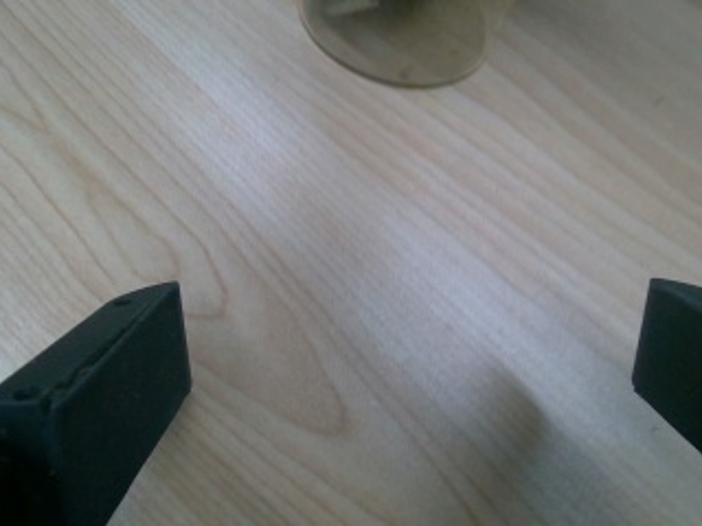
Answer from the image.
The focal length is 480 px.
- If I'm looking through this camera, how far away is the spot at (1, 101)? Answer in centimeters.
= 12.0
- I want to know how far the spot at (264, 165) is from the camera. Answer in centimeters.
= 12.5
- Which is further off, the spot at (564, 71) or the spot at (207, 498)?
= spot at (564, 71)
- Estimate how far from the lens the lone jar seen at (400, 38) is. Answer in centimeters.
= 14.8
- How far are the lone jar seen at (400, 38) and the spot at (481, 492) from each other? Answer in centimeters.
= 12.9
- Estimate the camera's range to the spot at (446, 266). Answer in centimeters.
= 12.1
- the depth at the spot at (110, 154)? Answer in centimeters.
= 11.9
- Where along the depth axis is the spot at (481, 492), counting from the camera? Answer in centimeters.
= 10.1
